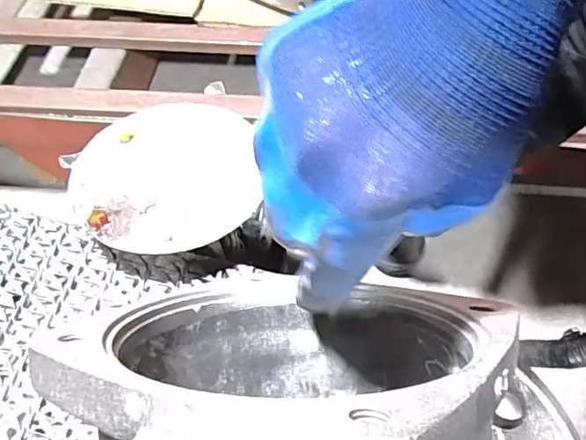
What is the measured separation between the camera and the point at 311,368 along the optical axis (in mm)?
281

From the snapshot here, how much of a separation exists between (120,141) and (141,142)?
18 mm

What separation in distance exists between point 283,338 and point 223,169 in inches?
8.39

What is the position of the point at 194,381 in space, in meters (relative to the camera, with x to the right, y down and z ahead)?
(-0.046, 0.075, 0.259)

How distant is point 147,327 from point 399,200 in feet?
0.407

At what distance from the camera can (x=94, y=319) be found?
0.437 meters

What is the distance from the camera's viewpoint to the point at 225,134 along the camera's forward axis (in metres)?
0.491

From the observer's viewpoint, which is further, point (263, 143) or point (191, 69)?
point (191, 69)

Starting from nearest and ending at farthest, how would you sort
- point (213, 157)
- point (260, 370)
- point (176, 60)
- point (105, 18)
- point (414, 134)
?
point (414, 134) < point (260, 370) < point (213, 157) < point (105, 18) < point (176, 60)

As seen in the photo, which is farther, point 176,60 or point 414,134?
point 176,60

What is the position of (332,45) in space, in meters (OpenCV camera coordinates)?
(0.013, -0.058, 0.185)

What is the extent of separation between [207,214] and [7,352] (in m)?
0.184

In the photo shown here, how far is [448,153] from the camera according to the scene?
17.2 centimetres

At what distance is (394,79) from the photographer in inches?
6.90

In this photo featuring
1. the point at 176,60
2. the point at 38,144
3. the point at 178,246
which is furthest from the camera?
the point at 176,60

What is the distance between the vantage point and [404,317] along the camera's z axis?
10.18 inches

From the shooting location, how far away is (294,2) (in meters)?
0.783

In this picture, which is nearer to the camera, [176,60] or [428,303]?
[428,303]

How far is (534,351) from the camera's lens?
425mm

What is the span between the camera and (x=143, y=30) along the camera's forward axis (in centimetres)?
78.3

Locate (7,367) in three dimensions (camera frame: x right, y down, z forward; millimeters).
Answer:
(-213, 110, 415)

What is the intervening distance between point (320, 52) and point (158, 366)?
0.486 feet

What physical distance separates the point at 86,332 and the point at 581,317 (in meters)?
0.532
